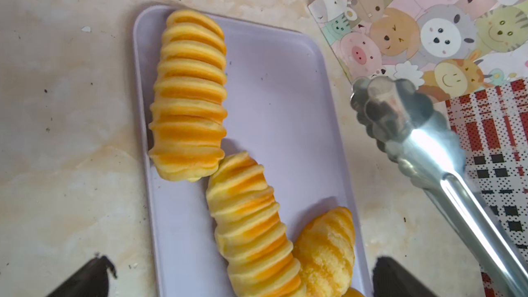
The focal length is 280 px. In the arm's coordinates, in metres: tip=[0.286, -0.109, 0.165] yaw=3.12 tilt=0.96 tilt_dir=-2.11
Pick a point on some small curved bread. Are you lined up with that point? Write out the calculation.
Small curved bread: pixel (327, 239)
Where the gripper would land if lowered vertically: (121, 243)
Gap right in the picture ≈ 0.197 m
Gap up in the picture ≈ -0.004 m
Picture right, in the arm's axes = (cos(yaw), sin(yaw)) = (cos(3.12), sin(3.12)) = (-1.000, 0.022)
Picture up, in the arm's axes = (-sin(yaw), cos(yaw)) = (-0.022, -1.000)
Move = gap right × picture right + gap up × picture up = 0.197 × (-1.000, 0.022) + (-0.004) × (-0.022, -1.000) = (-0.197, 0.008) m
Target = tip + move = (0.286, -0.109) + (-0.197, 0.008) = (0.089, -0.101) m
Distance to move = √((-0.197)² + 0.008²) = 0.197 m
Lined up (within 0.02 m)? 0.197 ≥ 0.02, so no
